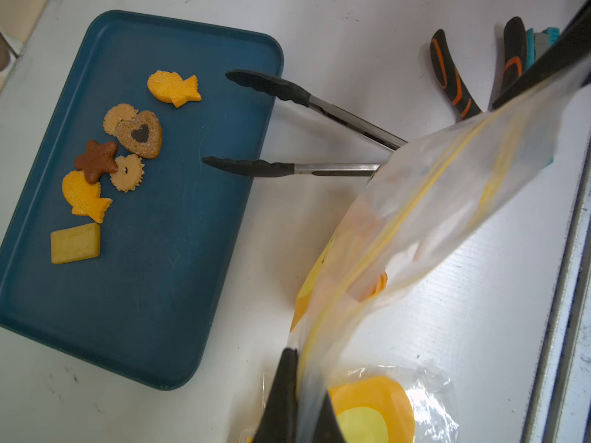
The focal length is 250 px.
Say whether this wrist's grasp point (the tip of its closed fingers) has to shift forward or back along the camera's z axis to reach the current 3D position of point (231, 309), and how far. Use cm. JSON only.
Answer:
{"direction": "forward", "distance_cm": 16.5}

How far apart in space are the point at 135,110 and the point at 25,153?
0.159 m

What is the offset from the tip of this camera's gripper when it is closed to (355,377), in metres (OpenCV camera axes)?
(0.055, 0.088, 0.138)

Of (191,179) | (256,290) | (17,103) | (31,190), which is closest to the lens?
(256,290)

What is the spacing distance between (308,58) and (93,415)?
1.424 feet

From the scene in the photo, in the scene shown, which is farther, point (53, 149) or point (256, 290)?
point (53, 149)

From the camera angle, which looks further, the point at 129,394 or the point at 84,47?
the point at 84,47

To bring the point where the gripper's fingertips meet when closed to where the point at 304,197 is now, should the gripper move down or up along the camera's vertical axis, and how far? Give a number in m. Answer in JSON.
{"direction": "up", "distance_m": 0.074}

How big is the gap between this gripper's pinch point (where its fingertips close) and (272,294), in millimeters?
165

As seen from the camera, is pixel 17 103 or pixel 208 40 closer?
pixel 208 40

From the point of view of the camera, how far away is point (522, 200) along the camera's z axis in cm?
24.2

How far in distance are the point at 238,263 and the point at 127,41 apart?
307 mm

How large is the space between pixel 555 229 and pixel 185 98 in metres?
0.408

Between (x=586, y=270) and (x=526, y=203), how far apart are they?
75 millimetres

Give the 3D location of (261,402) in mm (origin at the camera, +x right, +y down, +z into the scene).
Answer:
(-33, 166, 244)

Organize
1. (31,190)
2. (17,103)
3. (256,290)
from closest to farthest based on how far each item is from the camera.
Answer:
1. (256,290)
2. (31,190)
3. (17,103)

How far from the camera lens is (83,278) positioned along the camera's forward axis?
28.1 centimetres

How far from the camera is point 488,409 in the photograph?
221mm

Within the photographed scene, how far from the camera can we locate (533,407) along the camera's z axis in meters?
0.216

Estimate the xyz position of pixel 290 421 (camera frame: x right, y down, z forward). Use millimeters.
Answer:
(-1, 48, 63)

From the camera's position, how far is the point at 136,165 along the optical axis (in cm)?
28.3

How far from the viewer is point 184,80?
11.40 inches

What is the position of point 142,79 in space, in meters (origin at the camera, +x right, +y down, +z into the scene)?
(-0.190, -0.165, 0.309)

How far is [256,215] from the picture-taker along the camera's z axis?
27.1 cm

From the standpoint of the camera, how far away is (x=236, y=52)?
29.8 centimetres

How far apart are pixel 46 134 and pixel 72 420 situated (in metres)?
0.306

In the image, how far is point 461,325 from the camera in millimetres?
233
